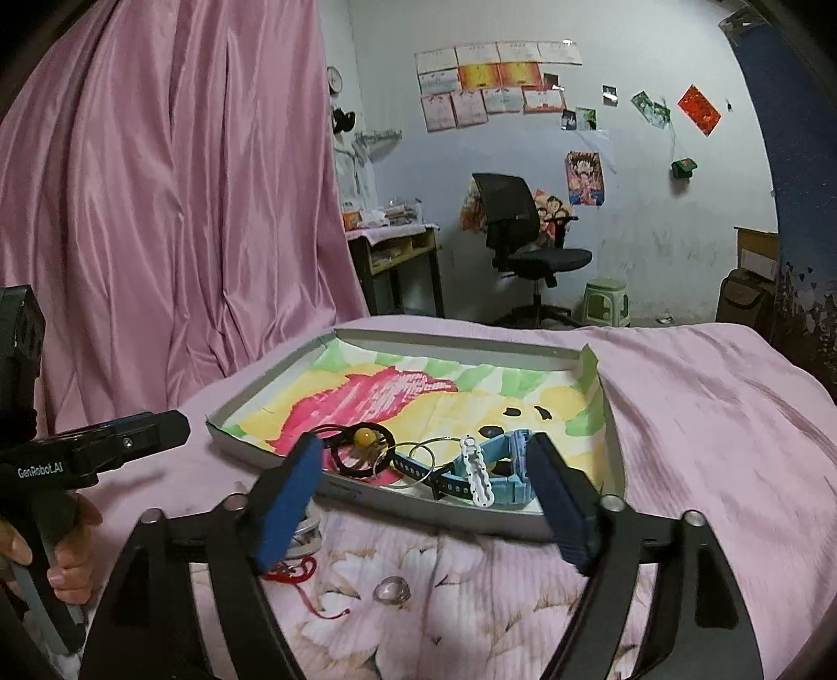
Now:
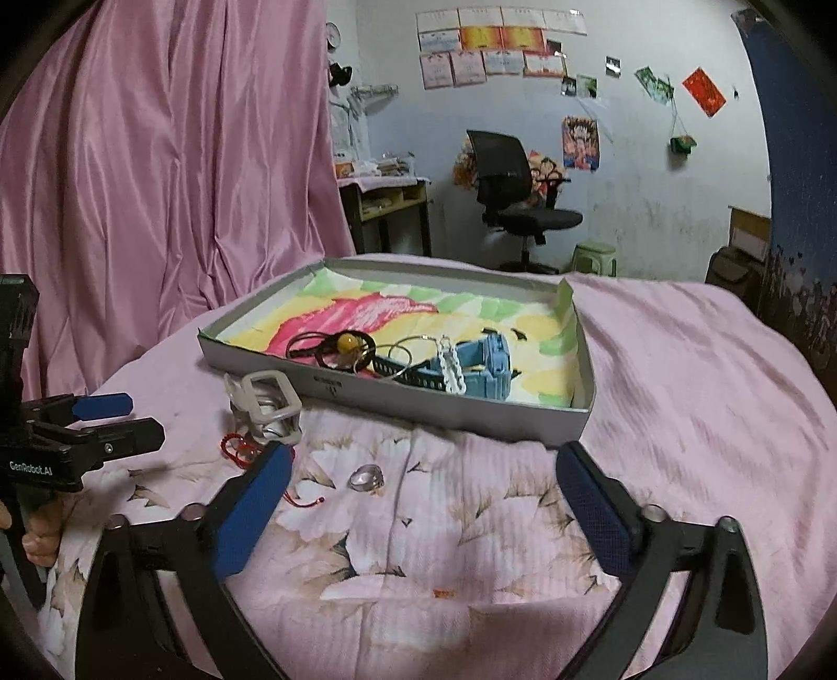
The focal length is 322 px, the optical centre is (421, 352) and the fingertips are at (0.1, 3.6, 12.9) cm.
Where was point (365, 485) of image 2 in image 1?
[392, 599]
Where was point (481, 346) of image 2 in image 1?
[507, 443]
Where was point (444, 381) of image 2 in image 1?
[470, 489]
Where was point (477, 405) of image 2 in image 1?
[507, 517]
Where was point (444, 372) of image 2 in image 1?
[470, 479]
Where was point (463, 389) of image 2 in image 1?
[491, 499]
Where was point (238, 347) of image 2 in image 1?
[250, 442]
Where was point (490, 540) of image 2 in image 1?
[519, 652]
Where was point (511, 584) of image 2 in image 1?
out of view
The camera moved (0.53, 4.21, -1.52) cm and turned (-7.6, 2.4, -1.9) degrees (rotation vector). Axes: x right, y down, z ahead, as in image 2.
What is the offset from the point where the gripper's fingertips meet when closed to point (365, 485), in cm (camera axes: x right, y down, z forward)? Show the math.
Match in image 1: (392, 599)
Lens distortion: too large to triangulate
Depth by eye ≈ 17.0 cm
Right of the camera ≈ -3.2 cm
Down from the camera ≈ 7.6 cm
From the fingertips = (right, down, depth) − fingertips = (-3.2, 7.6, 17.0) − (0.1, 3.6, 12.9) = (-3.3, 4.0, 4.1) cm
Would closing now pinch that exact spot? no
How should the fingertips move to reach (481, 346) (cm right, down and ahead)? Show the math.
Match in image 1: (507, 443)
Lens distortion: too large to triangulate
Depth by eye ≈ 25.6 cm
Right of the camera = (x − centre x) × depth / focal length = (481 − 421) × 25.6 / 322 = 4.8 cm
Down from the camera = (y − centre y) × depth / focal length = (346 − 352) × 25.6 / 322 = -0.5 cm
From the fingertips = (right, down, depth) − fingertips = (4.8, -0.5, 25.6) − (0.1, 3.6, 12.9) = (4.7, -4.1, 12.7) cm
Would closing now pinch that exact spot? no
